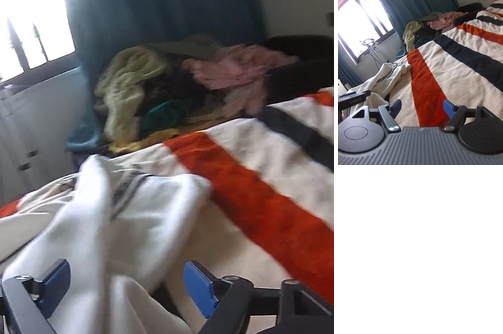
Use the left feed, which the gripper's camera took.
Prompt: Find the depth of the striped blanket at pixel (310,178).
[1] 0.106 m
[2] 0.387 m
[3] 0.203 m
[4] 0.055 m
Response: 2

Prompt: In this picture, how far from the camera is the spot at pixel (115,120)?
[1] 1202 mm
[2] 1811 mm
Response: 1

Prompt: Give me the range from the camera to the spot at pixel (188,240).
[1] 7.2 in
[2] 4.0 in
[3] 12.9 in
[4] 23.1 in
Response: 3

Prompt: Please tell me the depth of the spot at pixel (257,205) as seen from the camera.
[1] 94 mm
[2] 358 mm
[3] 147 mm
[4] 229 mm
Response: 2

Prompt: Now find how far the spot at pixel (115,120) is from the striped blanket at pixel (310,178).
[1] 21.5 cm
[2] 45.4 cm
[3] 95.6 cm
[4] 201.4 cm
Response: 3

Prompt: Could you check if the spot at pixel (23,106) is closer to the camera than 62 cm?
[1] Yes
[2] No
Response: 2

